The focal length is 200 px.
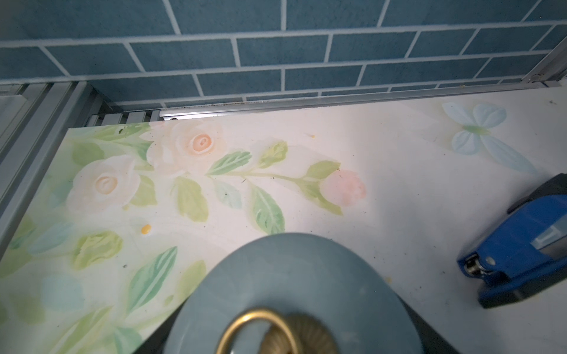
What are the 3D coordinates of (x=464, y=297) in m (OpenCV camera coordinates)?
(0.142, 0.086, 0.157)

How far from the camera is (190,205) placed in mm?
188

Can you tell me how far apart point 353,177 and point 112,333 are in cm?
23.0

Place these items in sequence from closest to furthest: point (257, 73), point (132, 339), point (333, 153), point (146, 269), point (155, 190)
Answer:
point (132, 339), point (146, 269), point (155, 190), point (333, 153), point (257, 73)

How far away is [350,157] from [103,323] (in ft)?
0.820

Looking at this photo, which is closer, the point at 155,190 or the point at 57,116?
the point at 155,190

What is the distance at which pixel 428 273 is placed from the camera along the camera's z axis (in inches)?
6.49

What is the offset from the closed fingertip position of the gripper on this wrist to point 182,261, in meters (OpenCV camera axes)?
(-0.085, 0.011, 0.068)

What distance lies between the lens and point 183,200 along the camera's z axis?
190 mm

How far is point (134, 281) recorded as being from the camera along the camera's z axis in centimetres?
15.5

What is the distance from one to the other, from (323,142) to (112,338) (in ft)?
0.784

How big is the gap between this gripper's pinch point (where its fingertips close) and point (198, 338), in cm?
4.2

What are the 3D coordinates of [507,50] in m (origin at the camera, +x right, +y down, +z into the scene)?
(0.310, -0.171, 0.276)

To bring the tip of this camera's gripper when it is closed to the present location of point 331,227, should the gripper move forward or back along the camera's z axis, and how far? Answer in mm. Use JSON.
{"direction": "forward", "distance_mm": 87}

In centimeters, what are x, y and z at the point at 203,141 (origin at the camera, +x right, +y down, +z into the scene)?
(-9.2, -4.2, 22.6)

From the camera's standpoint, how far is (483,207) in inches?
7.82

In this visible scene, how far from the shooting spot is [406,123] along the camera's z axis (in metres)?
0.256

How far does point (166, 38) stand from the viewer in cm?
23.5

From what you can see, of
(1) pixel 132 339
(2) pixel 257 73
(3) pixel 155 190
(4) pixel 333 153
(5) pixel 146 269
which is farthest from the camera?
(2) pixel 257 73

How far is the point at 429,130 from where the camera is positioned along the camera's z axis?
25.1 centimetres

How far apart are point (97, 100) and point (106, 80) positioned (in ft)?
0.105

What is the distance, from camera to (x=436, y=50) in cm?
27.4

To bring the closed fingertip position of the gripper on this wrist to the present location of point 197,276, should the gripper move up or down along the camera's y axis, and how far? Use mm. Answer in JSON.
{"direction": "down", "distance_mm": 20}

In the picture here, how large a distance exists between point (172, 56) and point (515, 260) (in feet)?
1.265

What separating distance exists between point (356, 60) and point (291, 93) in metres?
0.102

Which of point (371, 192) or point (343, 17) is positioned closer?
point (371, 192)

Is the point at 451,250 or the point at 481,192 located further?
the point at 481,192
